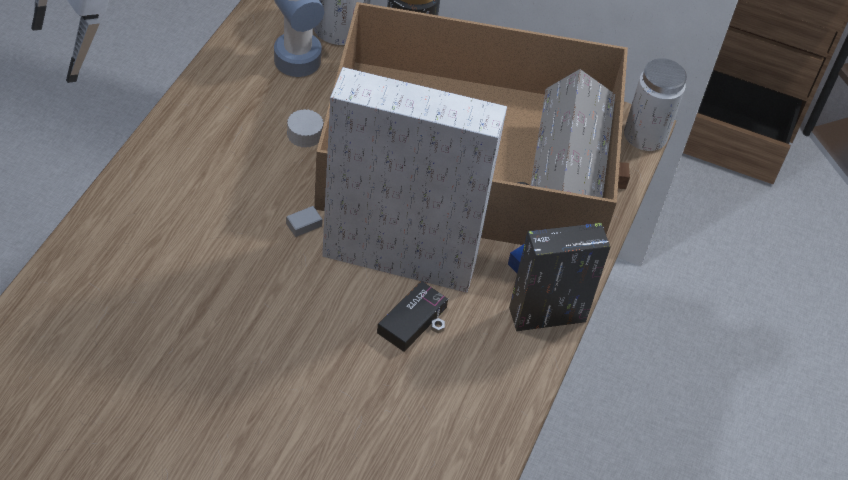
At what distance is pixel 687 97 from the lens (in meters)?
2.450

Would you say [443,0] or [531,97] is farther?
[443,0]

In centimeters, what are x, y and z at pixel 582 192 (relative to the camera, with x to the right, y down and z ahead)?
(21.4, -6.4, 179.7)

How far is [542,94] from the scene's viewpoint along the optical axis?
6.627ft

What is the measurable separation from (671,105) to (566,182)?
8.87 inches

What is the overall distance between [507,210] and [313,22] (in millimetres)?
413

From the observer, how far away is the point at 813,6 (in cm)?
270.6

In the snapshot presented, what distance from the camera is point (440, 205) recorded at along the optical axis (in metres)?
1.655

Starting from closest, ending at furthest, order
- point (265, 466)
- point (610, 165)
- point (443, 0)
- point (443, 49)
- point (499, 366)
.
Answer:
point (265, 466) < point (499, 366) < point (610, 165) < point (443, 49) < point (443, 0)

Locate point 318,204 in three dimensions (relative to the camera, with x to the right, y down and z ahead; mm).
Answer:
(-146, -49, 1835)

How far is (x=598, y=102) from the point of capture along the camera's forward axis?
1.885m

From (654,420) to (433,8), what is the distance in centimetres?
103.3

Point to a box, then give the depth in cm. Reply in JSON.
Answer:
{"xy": [412, 316], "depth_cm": 171.9}

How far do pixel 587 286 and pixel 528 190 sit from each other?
0.500 feet

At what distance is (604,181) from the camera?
1835 mm

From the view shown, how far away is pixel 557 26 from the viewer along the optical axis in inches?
96.68

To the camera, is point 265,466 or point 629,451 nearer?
point 265,466

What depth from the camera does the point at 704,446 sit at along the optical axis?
2577 millimetres

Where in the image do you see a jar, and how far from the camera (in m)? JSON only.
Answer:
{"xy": [655, 104], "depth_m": 1.888}
